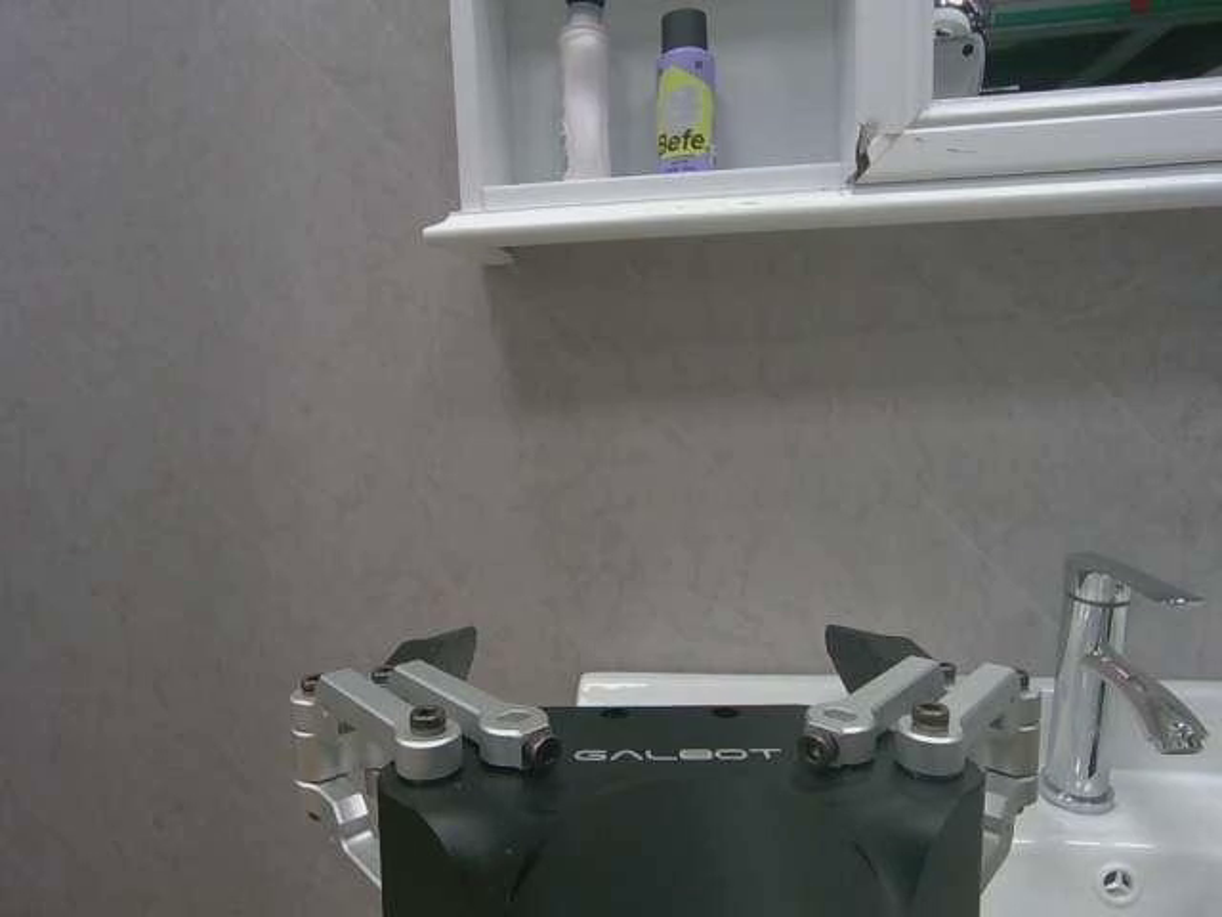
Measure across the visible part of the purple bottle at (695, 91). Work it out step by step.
True size ≈ 4.0 cm
Edge pixels: (659, 91), (715, 91)
Size in the image = 715 - 659 = 56 px
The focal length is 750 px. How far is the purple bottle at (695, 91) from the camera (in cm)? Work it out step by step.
Depth = focal length × true size / size in the image = 750 × 4.0 / 56 = 53.6 cm
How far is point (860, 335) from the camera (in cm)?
61.6
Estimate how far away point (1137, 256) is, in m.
0.579
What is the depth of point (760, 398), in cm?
63.4
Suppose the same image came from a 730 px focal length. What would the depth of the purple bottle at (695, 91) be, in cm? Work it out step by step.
Depth = focal length × true size / size in the image = 730 × 4.0 / 56 = 52.1 cm
